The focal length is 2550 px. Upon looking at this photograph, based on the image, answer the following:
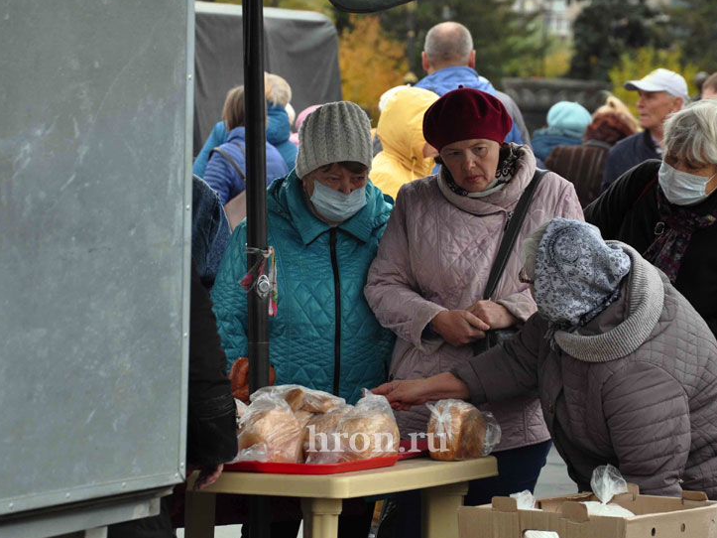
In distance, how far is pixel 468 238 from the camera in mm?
7286

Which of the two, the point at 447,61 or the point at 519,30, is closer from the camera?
the point at 447,61

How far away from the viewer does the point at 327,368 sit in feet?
23.7

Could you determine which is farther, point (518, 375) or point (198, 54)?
point (198, 54)

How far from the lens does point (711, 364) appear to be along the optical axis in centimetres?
641

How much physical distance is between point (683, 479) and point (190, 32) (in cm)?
212

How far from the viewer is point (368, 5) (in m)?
5.95

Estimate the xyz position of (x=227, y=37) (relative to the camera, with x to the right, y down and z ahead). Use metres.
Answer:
(-1.22, -2.17, 23.90)

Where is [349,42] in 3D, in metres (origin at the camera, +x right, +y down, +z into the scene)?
(-0.19, -4.93, 55.55)

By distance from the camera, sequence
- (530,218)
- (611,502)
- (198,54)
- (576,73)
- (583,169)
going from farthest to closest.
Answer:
(576,73)
(198,54)
(583,169)
(530,218)
(611,502)

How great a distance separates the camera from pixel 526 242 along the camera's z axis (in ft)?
21.6

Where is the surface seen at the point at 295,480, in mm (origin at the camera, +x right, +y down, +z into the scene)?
(-151, 503, 6069)

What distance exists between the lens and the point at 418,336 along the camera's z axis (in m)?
7.06

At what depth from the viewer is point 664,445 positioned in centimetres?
623

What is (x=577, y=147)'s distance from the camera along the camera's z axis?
15973 millimetres

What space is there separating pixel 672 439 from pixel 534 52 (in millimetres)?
72967

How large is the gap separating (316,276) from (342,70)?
46732 millimetres

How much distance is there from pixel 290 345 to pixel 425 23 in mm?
60759

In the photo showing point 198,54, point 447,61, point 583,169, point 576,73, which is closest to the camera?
point 447,61

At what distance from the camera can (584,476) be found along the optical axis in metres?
6.75

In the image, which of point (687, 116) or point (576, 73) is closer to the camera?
point (687, 116)

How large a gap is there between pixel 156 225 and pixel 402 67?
2121 inches

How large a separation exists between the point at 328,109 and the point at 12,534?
2788 millimetres
